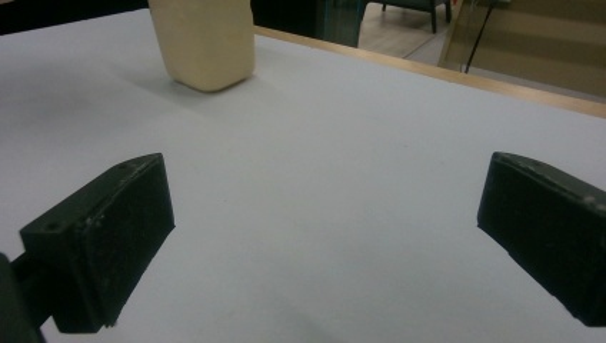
the cup seen at column 203, row 43 depth (from camera): 30.0 cm
lens-to-spot at pixel column 310, row 193 distance: 22.1 cm
real distance the spot at pixel column 473, row 153 to the cup seen at column 203, row 43: 26.7 cm
the spot at pixel column 383, row 47 z-depth: 268.8 cm
the spot at pixel column 595, row 112 depth estimate: 36.4 cm
the spot at pixel column 105, row 23 z distance from camera: 53.8 cm
